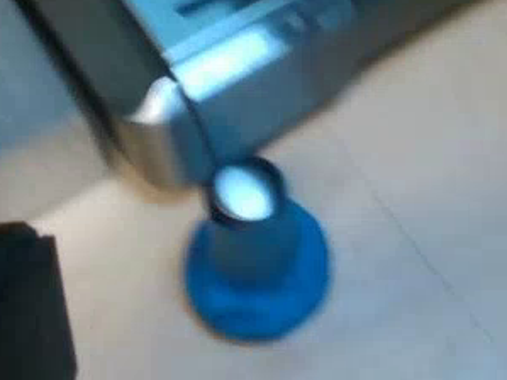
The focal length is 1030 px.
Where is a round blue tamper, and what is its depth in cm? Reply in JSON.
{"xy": [258, 251], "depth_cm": 31.3}
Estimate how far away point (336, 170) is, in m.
0.383
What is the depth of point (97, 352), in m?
0.344
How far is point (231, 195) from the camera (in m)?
0.301
